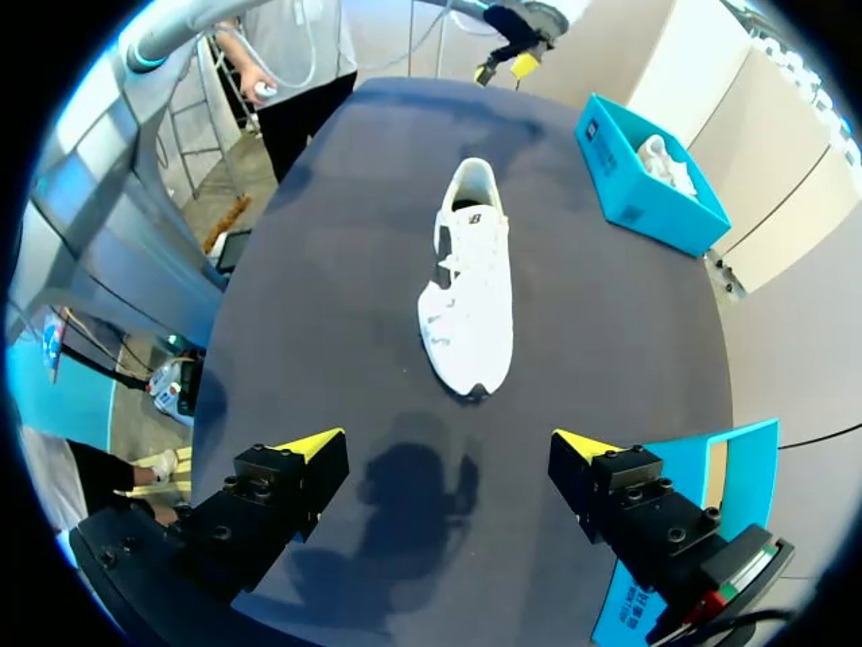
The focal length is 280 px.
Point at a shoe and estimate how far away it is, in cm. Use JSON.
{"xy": [465, 303], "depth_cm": 29.4}
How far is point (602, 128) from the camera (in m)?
0.44
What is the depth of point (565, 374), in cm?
35.4
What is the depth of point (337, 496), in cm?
27.8
